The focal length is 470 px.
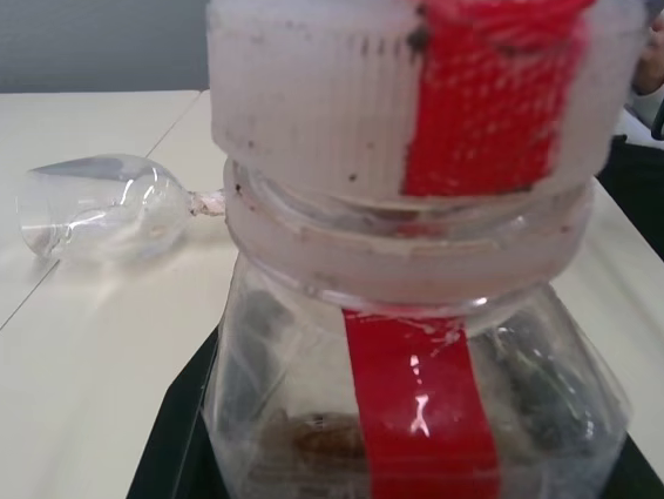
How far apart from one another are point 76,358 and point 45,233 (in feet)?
0.258

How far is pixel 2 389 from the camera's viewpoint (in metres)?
0.235

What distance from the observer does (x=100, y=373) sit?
0.242 m

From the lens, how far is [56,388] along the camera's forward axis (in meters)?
0.235

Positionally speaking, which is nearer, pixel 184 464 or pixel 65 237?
pixel 184 464

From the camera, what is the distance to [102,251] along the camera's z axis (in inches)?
11.45

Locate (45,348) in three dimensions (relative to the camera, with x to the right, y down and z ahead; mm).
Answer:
(-164, 56, 256)

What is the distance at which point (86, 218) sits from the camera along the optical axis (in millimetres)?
275

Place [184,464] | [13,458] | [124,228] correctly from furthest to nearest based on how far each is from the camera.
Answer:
1. [124,228]
2. [13,458]
3. [184,464]

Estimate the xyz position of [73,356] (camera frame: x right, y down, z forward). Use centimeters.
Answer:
(-14.4, 6.0, 25.1)

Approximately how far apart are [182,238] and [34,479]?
6.84 inches

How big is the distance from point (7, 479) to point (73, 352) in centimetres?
7.1

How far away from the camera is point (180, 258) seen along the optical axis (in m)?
0.314

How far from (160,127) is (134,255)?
0.772 feet

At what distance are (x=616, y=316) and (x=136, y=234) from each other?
293 millimetres

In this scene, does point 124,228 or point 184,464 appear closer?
point 184,464

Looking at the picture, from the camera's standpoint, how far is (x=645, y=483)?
62mm

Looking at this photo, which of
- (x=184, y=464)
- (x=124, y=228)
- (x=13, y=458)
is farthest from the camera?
(x=124, y=228)

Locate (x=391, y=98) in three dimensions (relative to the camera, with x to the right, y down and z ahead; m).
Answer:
(0.018, -0.046, 0.140)

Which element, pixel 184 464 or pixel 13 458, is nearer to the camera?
pixel 184 464

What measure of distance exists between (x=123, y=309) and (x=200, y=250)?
0.065 m

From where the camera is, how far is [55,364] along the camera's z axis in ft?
0.812

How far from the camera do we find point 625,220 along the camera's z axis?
0.333 meters
